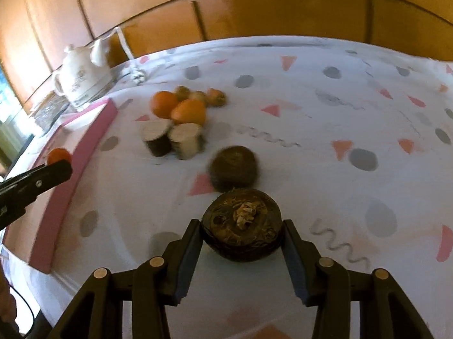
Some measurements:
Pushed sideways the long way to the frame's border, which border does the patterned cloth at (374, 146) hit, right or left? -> Left.
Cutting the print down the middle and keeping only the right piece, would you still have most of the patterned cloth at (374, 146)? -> Yes.
